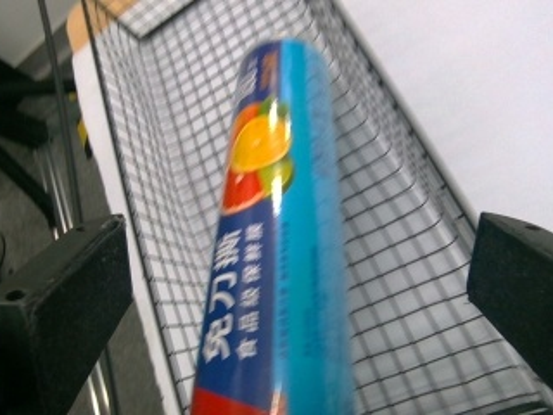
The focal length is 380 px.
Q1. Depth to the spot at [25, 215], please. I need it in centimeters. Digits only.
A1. 124.7

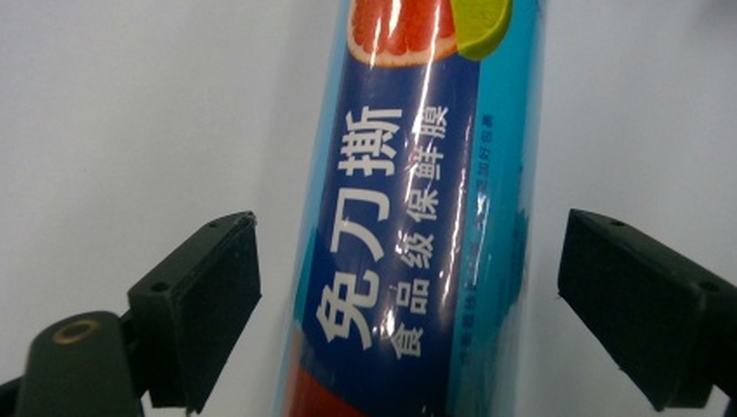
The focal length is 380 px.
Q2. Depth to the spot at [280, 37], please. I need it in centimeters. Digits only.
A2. 14.7

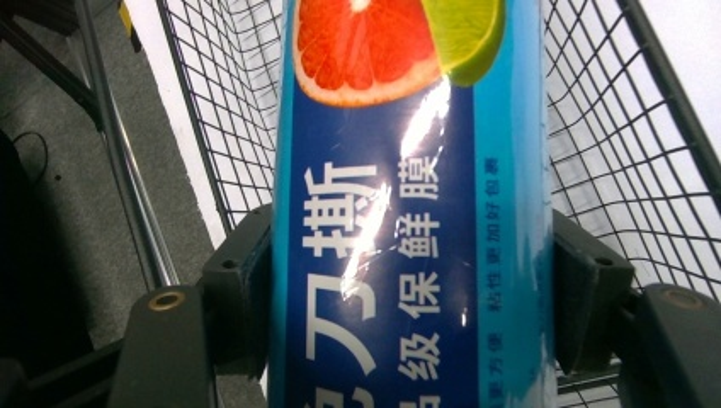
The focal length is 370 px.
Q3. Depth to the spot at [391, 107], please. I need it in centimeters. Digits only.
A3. 6.4

